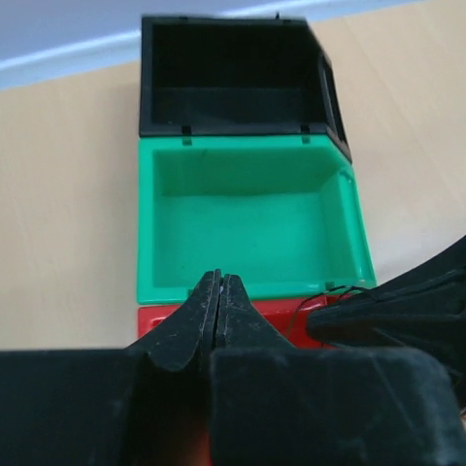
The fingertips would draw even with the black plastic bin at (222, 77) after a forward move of 10.9 inches.
